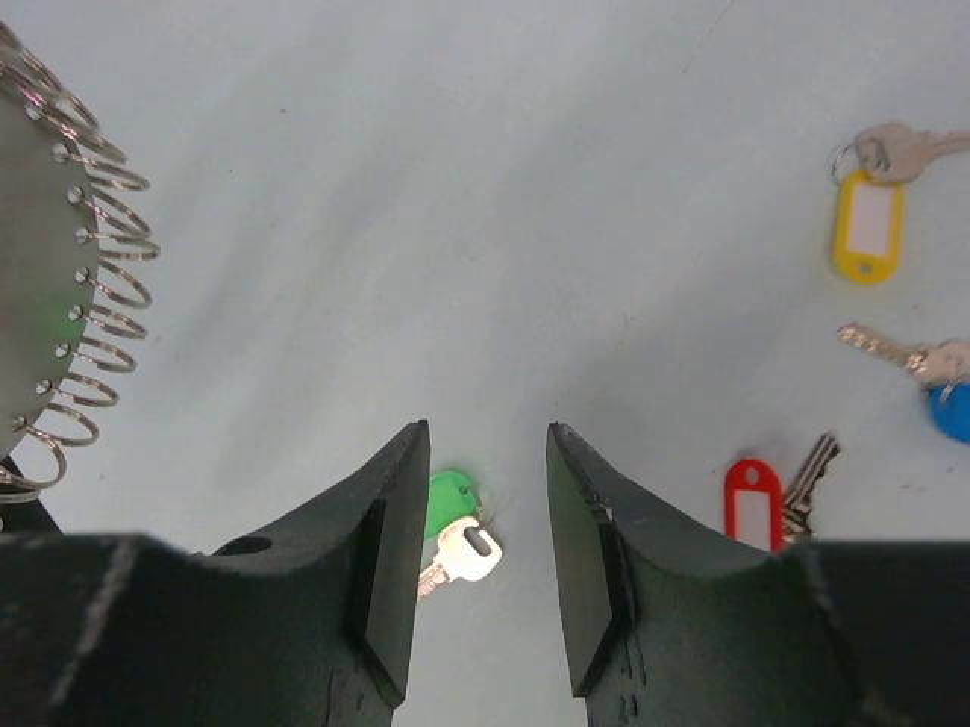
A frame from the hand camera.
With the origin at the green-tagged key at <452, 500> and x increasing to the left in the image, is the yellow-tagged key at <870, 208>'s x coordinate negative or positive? negative
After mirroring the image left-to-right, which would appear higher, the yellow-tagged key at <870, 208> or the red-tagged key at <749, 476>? the yellow-tagged key
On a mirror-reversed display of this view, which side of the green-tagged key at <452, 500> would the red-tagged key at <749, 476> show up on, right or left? left
